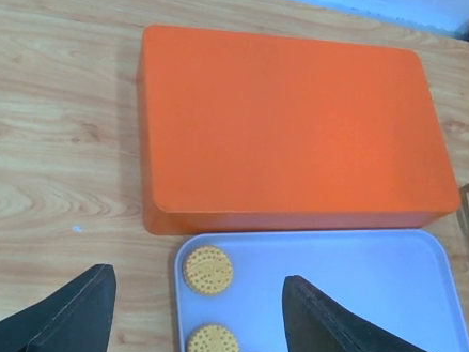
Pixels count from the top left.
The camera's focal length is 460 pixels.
With the camera turning leftward, would whatever is at the centre of the current view leave the shot earlier or later than the tray at [381, 270]?
Options: later | earlier
later
A person stands in front of the camera, facing it. Which of their hands, right or left, is farther from the tray at [381, 270]?
Options: right | left
right
